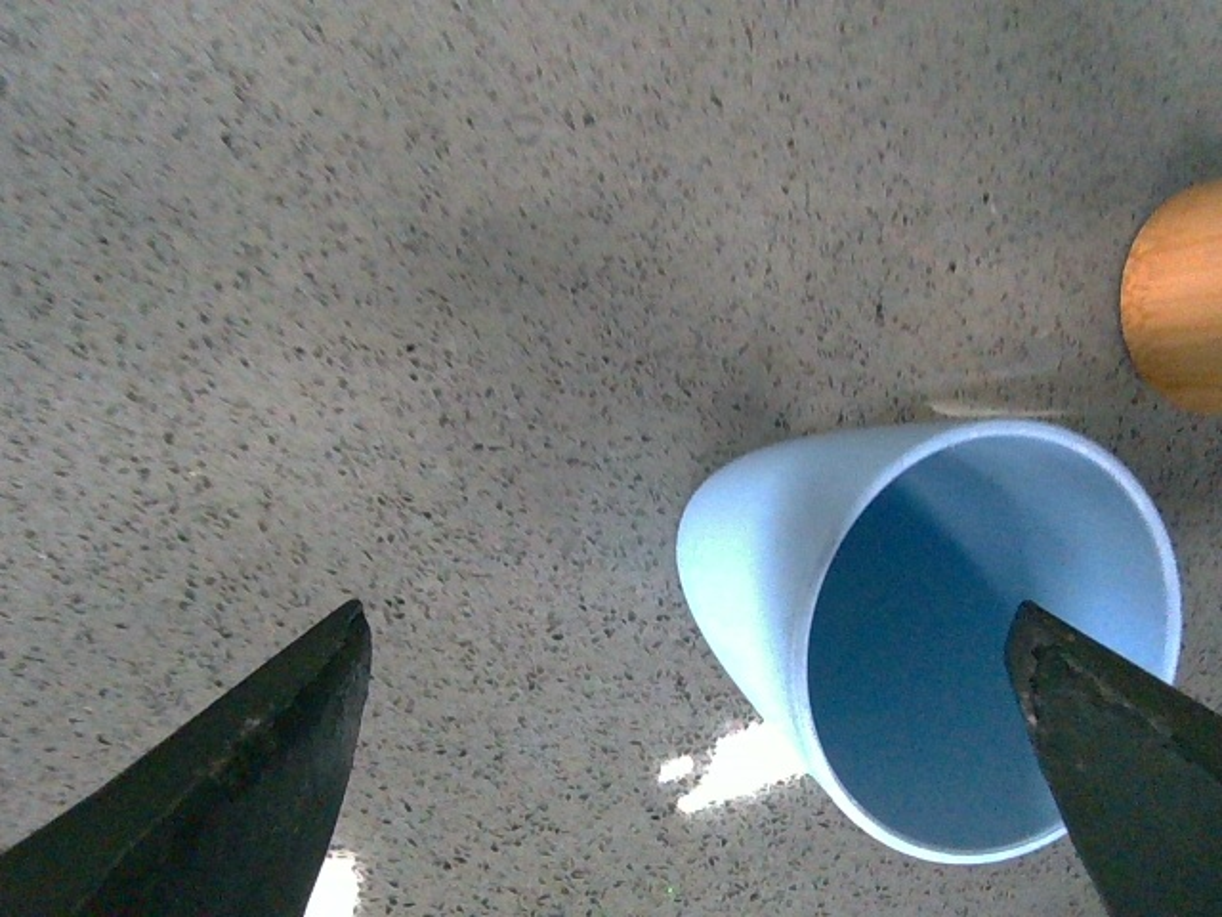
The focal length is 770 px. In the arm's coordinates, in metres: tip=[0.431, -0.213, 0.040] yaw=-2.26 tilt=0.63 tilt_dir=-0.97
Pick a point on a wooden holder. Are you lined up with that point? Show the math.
Wooden holder: at (1173, 272)
Where the gripper would land if lowered straight down: (551, 576)
Gap right in the picture ≈ 0.191 m
Gap up in the picture ≈ 0.099 m
Picture right, in the arm's axes = (cos(yaw), sin(yaw)) = (cos(-2.26), sin(-2.26)) = (-0.636, -0.772)
Picture up, in the arm's axes = (-sin(yaw), cos(yaw)) = (0.772, -0.636)
Move = gap right · picture right + gap up · picture up = 0.191 · (-0.636, -0.772) + 0.099 · (0.772, -0.636) = (-0.045, -0.210) m
Goal = tip + move = (0.431, -0.213) + (-0.045, -0.210) = (0.386, -0.423) m
Length of the move = √((-0.045)² + (-0.210)²) = 0.215 m
Lined up (within 0.02 m)? 0.215 ≥ 0.02, so no
